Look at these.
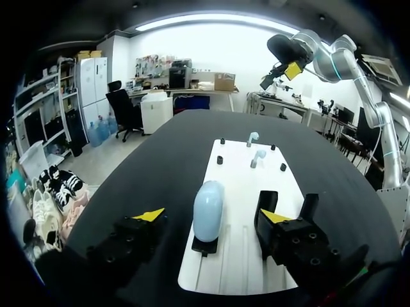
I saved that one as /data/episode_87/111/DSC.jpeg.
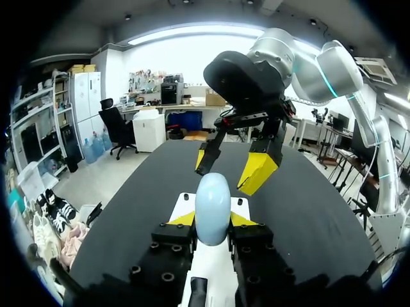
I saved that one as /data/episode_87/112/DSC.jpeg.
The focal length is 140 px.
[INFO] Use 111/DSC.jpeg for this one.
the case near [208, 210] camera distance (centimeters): 9.6
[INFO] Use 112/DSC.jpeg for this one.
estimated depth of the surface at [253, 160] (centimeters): 11.5
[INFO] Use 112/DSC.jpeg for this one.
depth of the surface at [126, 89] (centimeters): 264.0
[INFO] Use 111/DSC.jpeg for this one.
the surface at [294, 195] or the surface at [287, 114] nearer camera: surface at [294, 195]
